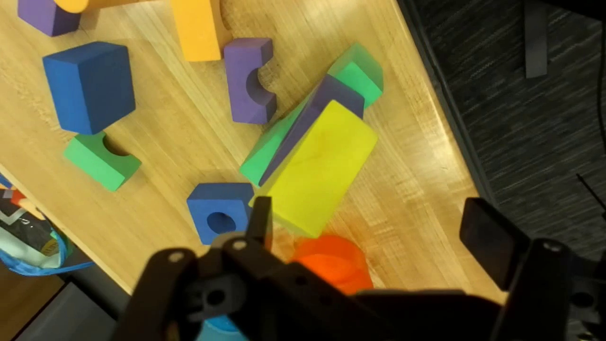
Between pixel column 328, row 112 and pixel column 470, row 104, what's closest to the camera?
A) pixel column 470, row 104 B) pixel column 328, row 112
=> B
For this image, determine the depth of pixel column 359, row 78.
A) 11 inches B) 4 inches C) 7 inches D) 5 inches
=> A
For this image, determine the depth of pixel column 192, row 320. A rough figure will do.
=> 4 inches
How far does the camera sit from pixel column 359, row 303?
A) 2 inches B) 3 inches C) 6 inches
=> B
Which has the lower depth value, pixel column 275, row 271 or pixel column 84, row 297?
A) pixel column 275, row 271 B) pixel column 84, row 297
=> A
